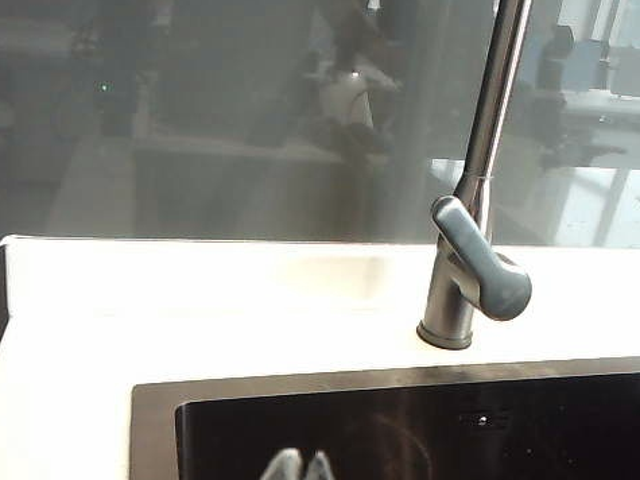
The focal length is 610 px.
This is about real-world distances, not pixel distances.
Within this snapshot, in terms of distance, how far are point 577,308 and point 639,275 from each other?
8.0 cm

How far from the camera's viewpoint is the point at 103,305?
1.660 feet

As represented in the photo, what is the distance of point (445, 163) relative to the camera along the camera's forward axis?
55.3 cm

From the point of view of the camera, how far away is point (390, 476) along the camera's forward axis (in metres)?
0.451

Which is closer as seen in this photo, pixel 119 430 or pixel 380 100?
pixel 119 430

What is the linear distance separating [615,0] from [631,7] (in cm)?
2.0

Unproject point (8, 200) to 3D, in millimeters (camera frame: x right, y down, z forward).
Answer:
(-233, -30, 479)

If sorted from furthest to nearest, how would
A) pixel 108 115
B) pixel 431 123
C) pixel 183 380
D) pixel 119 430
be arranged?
pixel 431 123 > pixel 108 115 > pixel 183 380 > pixel 119 430

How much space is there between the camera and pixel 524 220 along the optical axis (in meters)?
0.596

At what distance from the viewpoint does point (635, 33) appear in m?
0.553

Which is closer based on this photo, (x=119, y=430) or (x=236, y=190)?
(x=119, y=430)

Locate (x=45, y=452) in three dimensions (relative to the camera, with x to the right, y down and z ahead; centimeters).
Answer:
(-14.9, 11.6, 34.8)

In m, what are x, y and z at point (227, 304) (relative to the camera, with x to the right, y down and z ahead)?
(-0.079, 0.055, 0.529)

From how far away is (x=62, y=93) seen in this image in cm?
46.2

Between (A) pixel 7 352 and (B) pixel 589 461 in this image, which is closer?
(A) pixel 7 352

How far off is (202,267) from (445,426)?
232mm

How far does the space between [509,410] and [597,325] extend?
0.179 metres

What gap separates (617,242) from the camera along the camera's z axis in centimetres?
63.4

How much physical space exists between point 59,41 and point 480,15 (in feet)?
1.082

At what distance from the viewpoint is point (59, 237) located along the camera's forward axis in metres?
0.498

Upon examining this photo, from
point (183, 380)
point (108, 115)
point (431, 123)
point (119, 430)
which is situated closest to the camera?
point (119, 430)

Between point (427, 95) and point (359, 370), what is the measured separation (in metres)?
0.243

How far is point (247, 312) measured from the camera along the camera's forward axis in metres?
0.528
